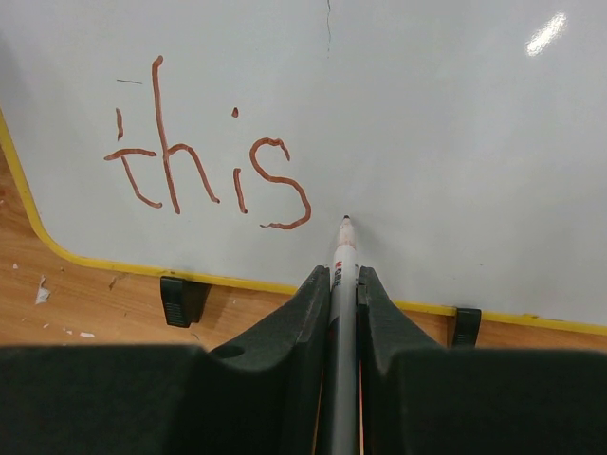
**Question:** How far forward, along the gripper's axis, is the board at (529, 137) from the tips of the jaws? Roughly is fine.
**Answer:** 0.06 metres

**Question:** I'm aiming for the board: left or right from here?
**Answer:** Right

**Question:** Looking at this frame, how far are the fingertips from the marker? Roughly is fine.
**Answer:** 0.07 metres

